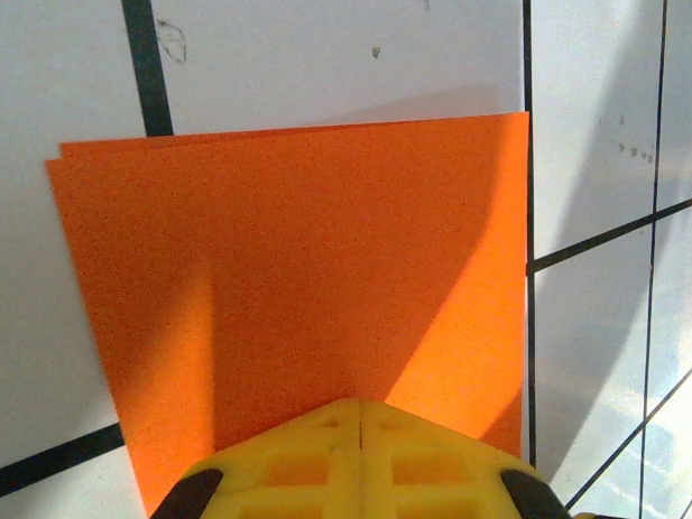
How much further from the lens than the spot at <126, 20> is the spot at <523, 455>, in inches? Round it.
That's about 3 inches.
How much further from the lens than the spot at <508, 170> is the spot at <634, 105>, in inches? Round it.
That's about 2 inches.
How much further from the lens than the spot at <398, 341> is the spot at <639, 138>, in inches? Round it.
That's about 3 inches.
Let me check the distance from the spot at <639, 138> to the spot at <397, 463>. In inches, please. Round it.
That's roughly 7 inches.
